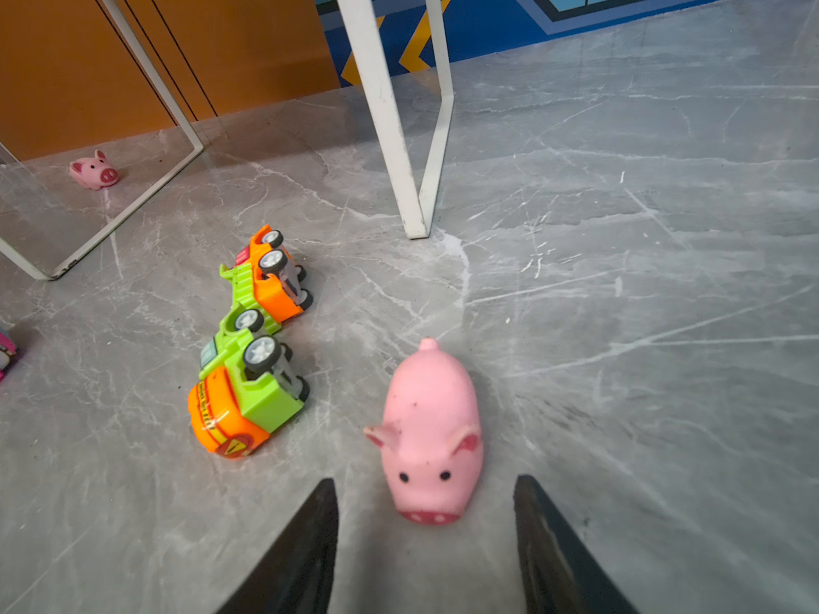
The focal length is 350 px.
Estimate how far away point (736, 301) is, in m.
0.132
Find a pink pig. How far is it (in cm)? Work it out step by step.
Pixel: (429, 433)
Endpoints: (381, 455), (478, 413)
Apparent size = √((478 - 381)² + (455 - 413)²) = 106 px
True size ≈ 3.0 cm
Depth = focal length · true size / apparent size = 350 · 3.0 / 106 = 9.9 cm
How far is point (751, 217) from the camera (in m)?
0.158
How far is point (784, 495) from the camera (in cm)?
9.2
